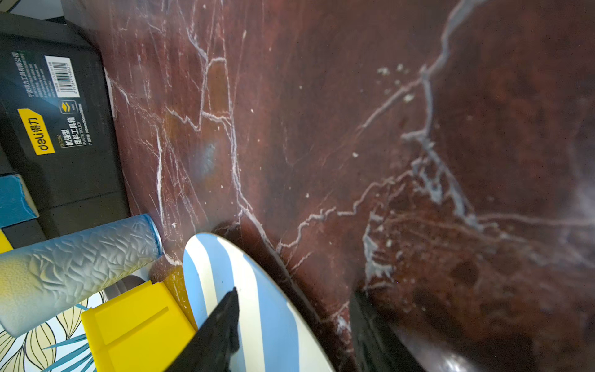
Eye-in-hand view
Question: Which item is closer to the fingertips of the robot's gripper, the top striped plate at (224, 261) or the yellow plastic bin at (139, 331)?
Answer: top striped plate

Question: Is the translucent tumbler located at a straight-line distance greater than 20 centimetres from the gripper's fingertips? (Y/N)
Answer: Y

